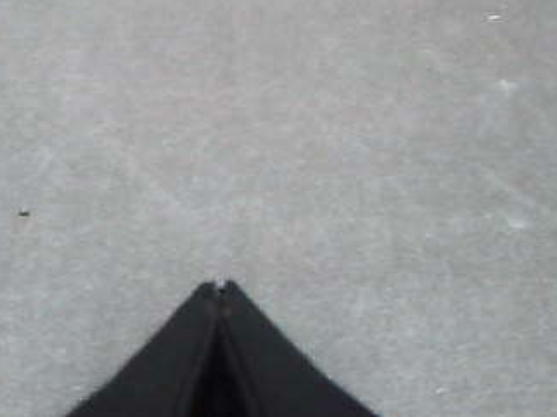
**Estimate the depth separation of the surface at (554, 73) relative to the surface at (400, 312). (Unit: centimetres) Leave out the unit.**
9.3

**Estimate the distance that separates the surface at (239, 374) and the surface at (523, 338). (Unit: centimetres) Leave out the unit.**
16.2

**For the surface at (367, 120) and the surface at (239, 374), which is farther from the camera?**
surface at (367, 120)

